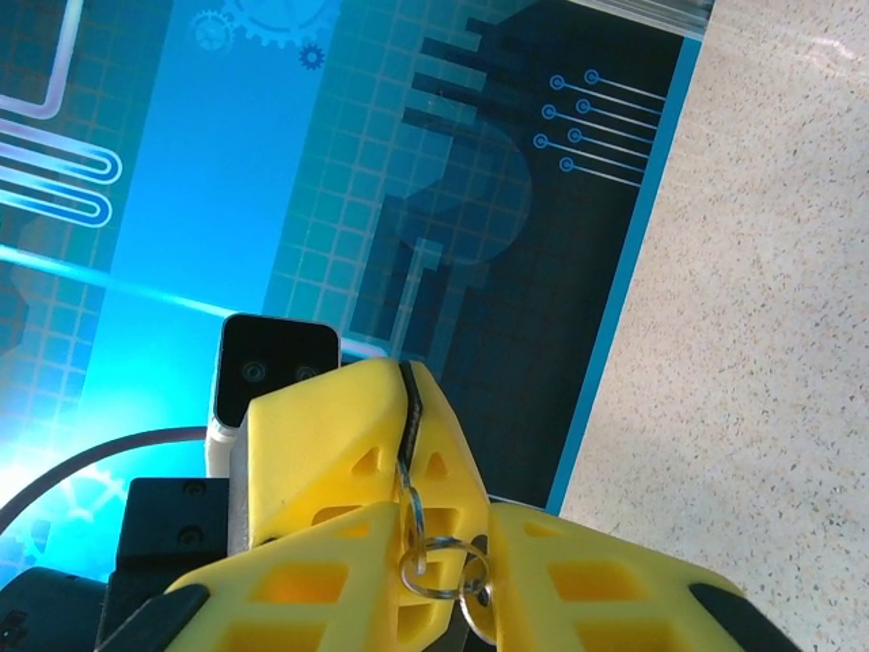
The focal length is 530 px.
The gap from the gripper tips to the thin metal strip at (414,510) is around 0.6 cm.
